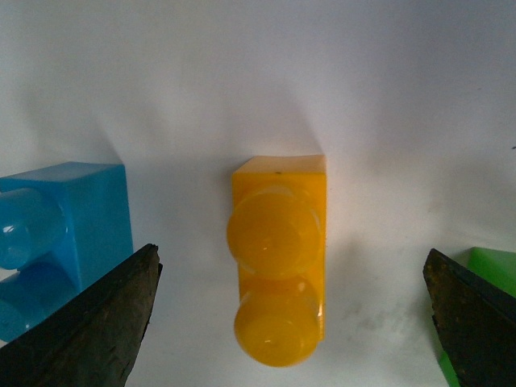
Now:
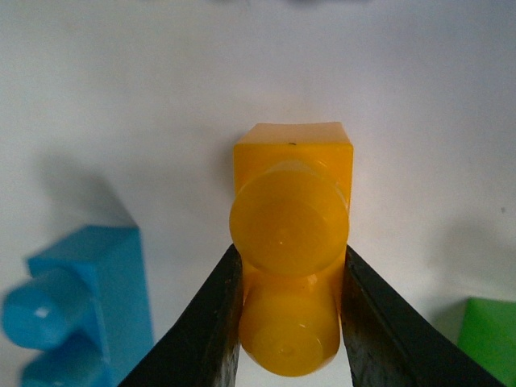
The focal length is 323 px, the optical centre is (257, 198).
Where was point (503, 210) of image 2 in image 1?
[514, 147]
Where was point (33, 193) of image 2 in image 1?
[18, 128]
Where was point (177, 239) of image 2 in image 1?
[163, 179]
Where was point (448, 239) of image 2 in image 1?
[452, 180]
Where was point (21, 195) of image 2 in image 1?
[6, 131]
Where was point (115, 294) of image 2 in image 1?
[93, 228]
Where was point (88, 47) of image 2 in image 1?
out of view
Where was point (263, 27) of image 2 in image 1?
out of view
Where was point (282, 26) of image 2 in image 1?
out of view
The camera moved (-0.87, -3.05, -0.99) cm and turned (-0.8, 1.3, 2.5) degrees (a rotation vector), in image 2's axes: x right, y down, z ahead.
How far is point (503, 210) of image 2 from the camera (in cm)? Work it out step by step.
In image 1: (514, 147)
Lens distortion: small
With the camera's turn undone = (514, 147) rotated by (0.8, -1.3, -2.5) degrees = (500, 132)
Disparity in y = 132 - 210 = -78 px
Pixels from centre = 132 - 198 = -66 px
Depth = (focal length · move down - pixels from centre · move ahead) / disparity = (323 · (-3.05) - (-66) · (-0.99)) / (-78) = (-985.15 - 65.34) / (-78) = -1050.49 / (-78) = 13.5 cm
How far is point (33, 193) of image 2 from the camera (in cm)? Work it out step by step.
In image 1: (18, 128)
Lens distortion: small
With the camera's turn undone = (18, 128) rotated by (0.8, -1.3, -2.5) degrees = (3, 133)
Disparity in y = 133 - 193 = -60 px
Pixels from centre = 133 - 198 = -65 px
Depth = (focal length · move down - pixels from centre · move ahead) / disparity = (323 · (-3.05) - (-65) · (-0.99)) / (-60) = (-985.15 - 64.35) / (-60) = -1049.5 / (-60) = 17.5 cm
